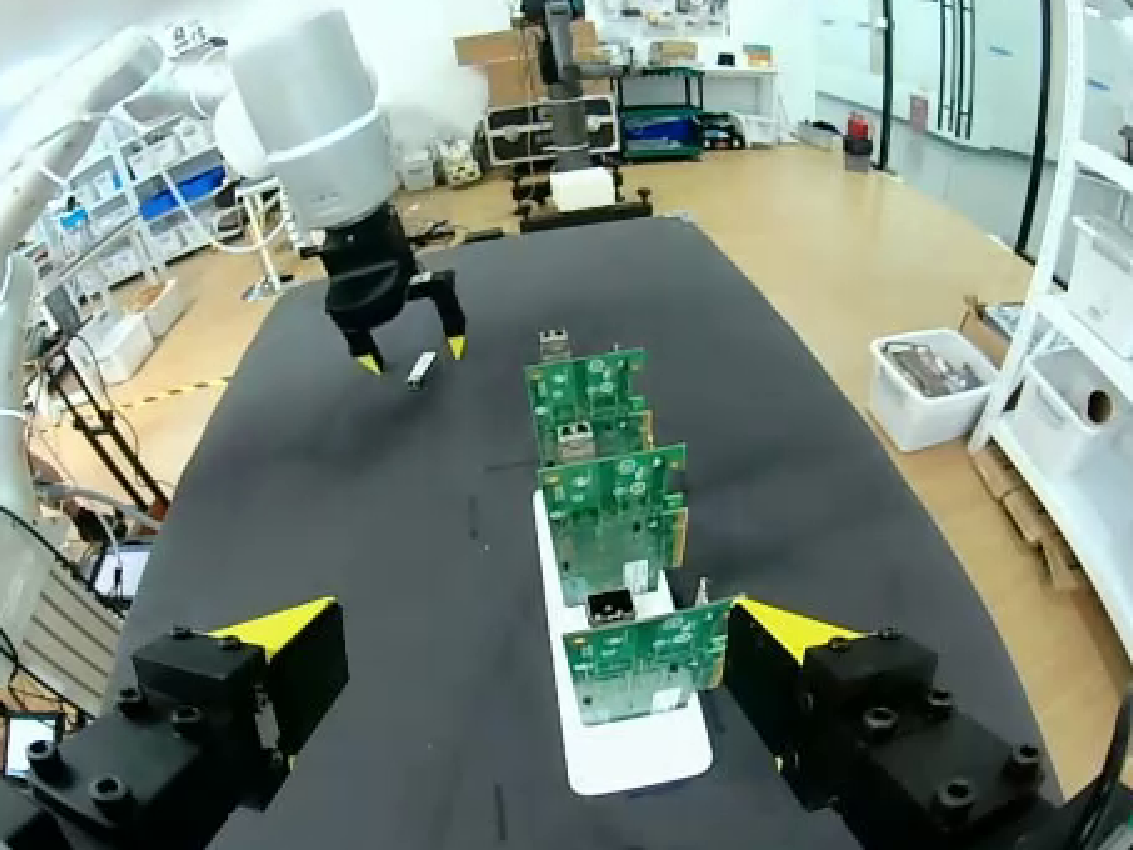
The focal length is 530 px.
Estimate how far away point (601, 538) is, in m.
0.254
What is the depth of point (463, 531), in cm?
38.9
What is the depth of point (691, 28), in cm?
329.5
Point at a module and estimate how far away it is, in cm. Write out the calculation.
Position in the image: (619, 513)
Edges: (554, 538), (686, 514)
Size in the image = sqrt((686 - 554)**2 + (538 - 514)**2) = 134 px
Actual size ~ 6.5 cm
Depth = focal length * actual size / size in the image = 530 * 6.5 / 134 = 25.7 cm
